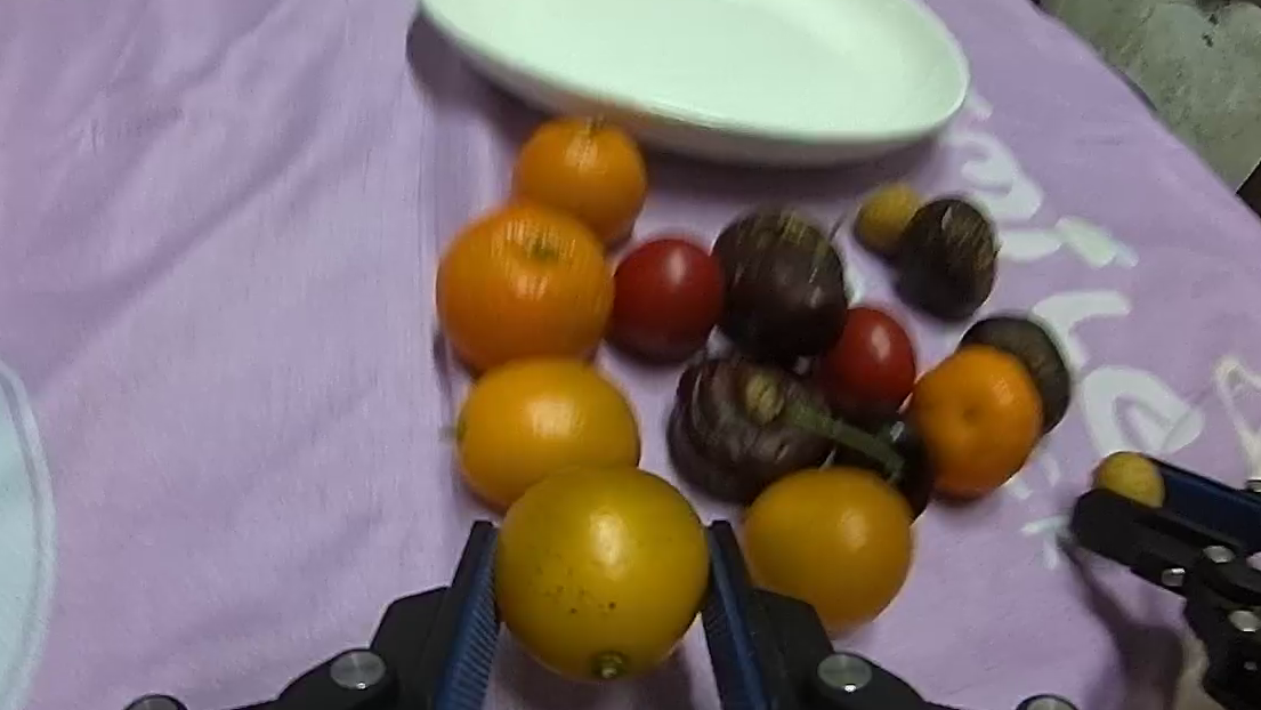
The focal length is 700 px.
Q: Confirm or deny: the orange fruit is wider than 2 centimetres. Return a boolean.
A: True
